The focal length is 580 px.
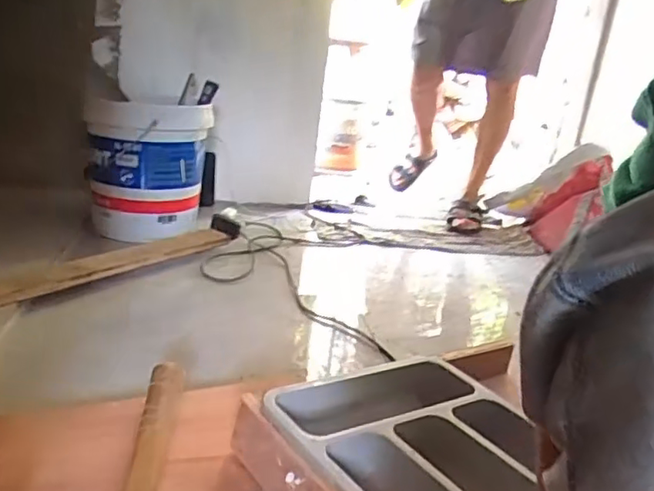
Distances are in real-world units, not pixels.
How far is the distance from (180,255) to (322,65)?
3.095ft

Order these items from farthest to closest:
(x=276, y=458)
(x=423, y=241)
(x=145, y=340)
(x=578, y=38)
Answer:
1. (x=578, y=38)
2. (x=423, y=241)
3. (x=145, y=340)
4. (x=276, y=458)

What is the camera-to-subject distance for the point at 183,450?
2.121ft

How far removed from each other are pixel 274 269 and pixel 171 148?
356 mm

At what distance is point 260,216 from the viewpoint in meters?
1.585

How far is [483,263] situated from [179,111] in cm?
79.4

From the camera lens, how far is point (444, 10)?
4.816 feet

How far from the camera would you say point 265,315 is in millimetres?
1061

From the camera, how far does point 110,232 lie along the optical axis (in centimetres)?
135.4

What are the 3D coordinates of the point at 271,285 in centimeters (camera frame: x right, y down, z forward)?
(-11.6, 8.0, 117.9)

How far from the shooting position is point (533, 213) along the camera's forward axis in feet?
5.900

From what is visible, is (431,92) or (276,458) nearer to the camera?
(276,458)

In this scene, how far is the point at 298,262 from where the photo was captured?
4.618 ft

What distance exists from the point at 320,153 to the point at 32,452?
2.015 metres

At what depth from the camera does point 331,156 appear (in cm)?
255.0

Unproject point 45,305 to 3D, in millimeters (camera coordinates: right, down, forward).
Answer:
(-462, 100, 905)

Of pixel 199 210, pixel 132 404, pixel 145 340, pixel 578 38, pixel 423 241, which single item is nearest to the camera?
pixel 132 404

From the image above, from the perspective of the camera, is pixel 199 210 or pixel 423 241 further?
pixel 423 241

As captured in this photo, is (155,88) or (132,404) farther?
(155,88)

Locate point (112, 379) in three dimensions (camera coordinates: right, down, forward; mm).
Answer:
(-296, 185, 777)

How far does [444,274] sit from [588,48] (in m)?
0.962

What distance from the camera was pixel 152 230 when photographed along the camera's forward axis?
1.362 meters

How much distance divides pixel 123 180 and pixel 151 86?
34.3cm
